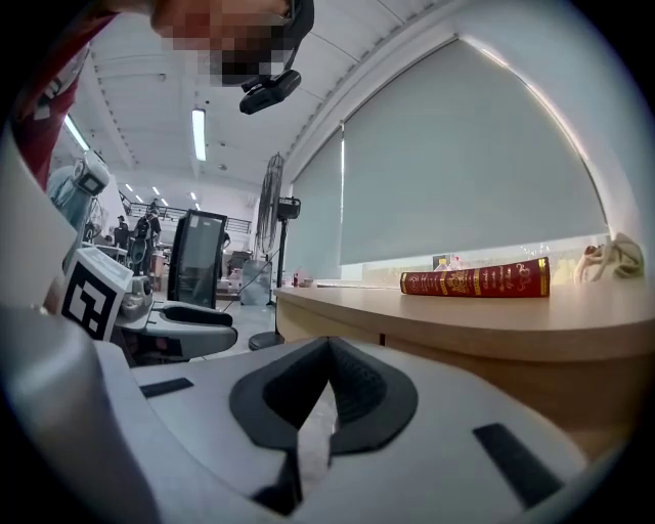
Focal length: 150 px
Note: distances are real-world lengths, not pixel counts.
direct distance the spot at pixel column 391, row 226–the spot at pixel column 312, row 163:
2.05m.
direct distance the spot at pixel column 339, row 176–the spot at pixel column 317, row 219:
0.58m.
direct distance the spot at pixel column 372, row 232–the spot at pixel column 206, row 318:
1.11m.
